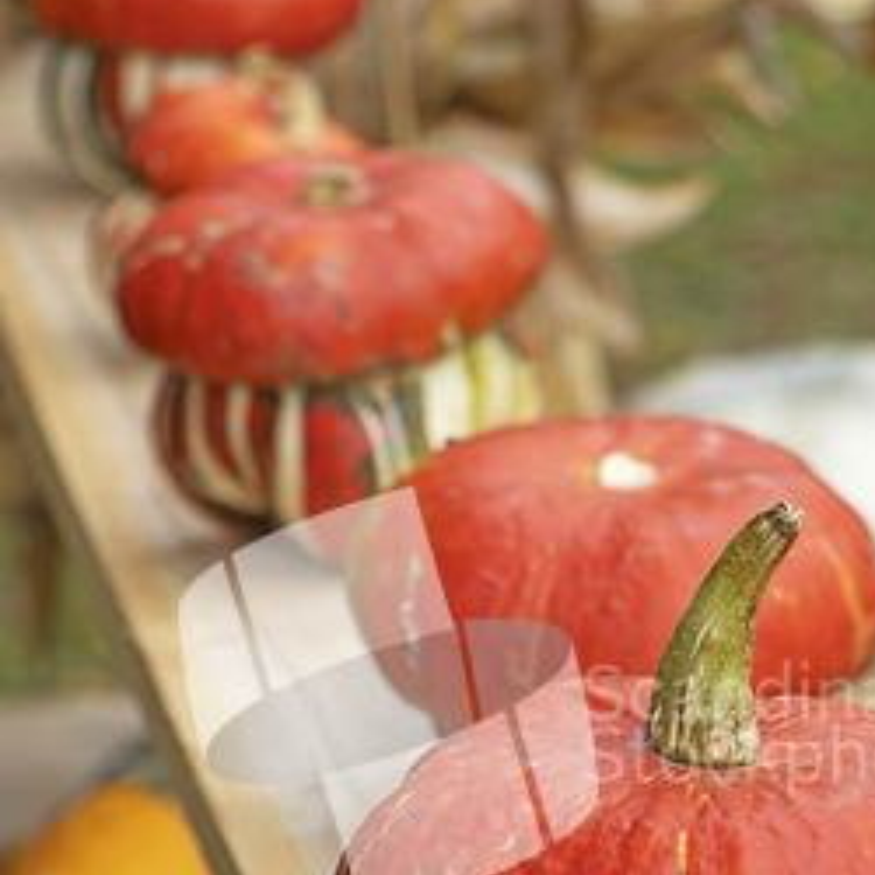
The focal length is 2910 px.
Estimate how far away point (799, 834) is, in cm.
66.4
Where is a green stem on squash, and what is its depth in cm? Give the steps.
Location: (719, 652)
Opposite edges: (687, 764), (778, 502)
Apparent size = sqrt((778 - 687)^2 + (764 - 502)^2) = 277 px
True size ≈ 6.6 cm
Distance from the camera = focal length * true size / apparent size = 2910 * 6.6 / 277 = 69.3 cm
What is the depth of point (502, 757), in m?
0.704
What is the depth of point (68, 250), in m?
1.383
